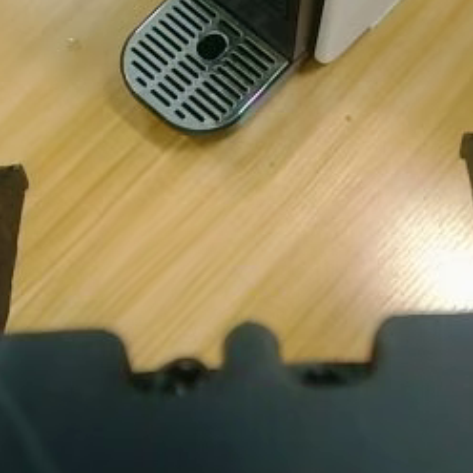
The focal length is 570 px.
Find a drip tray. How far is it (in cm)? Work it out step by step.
Pixel: (197, 67)
Endpoints: (144, 23), (248, 108)
Apparent size = sqrt((248 - 144)**2 + (108 - 23)**2) = 134 px
True size ~ 8.2 cm
Distance from the camera = focal length * true size / apparent size = 570 * 8.2 / 134 = 34.9 cm
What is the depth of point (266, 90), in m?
0.33
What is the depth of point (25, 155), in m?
0.34
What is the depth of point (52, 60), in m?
0.36
